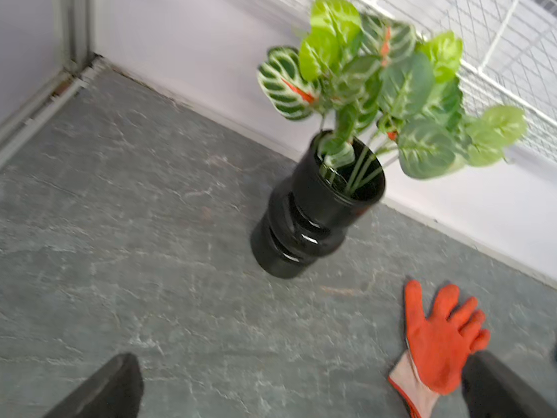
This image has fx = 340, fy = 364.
For the leafy plant versus the black ribbed vase in the camera frame, the vertical direction is up.
As seen in the photo, from the gripper the leafy plant is off to the right.
